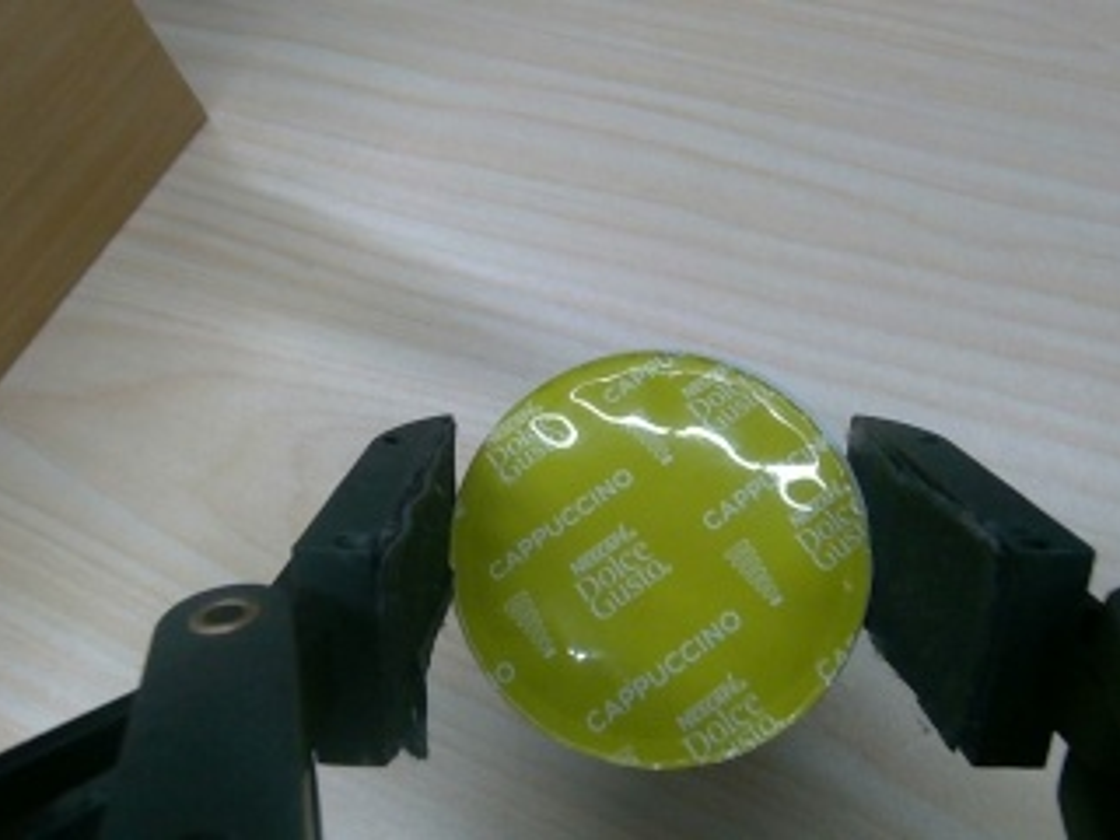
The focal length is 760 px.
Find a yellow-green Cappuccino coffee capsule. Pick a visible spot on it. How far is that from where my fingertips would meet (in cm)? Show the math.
Where the fingertips would meet: pixel (643, 463), depth ≈ 11.2 cm
Yellow-green Cappuccino coffee capsule: pixel (656, 526), depth ≈ 8.1 cm
Forward = object depth − fingertip depth = 8.1 − 11.2 = -3.1 cm
Right of the fingertips ≈ -0.1 cm
Down from the fingertips ≈ 0.5 cm
Straight-line distance = √(forward² + right² + down²) = √((-3.1)² + (-0.1)² + 0.5²) = 3.1 cm
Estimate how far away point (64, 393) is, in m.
0.171
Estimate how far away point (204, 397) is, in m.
0.168
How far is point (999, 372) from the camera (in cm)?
15.6
